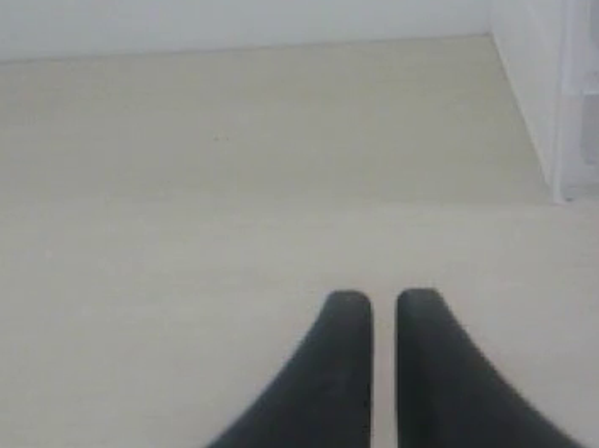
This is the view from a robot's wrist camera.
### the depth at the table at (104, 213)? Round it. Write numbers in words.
Fifty centimetres.

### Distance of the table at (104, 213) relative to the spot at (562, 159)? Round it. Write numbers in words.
Twenty-seven centimetres.

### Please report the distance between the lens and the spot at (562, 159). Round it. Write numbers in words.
Forty-five centimetres.

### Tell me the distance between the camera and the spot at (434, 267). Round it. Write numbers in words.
Forty-three centimetres.

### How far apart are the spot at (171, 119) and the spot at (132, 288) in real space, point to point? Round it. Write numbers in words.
Nineteen centimetres.

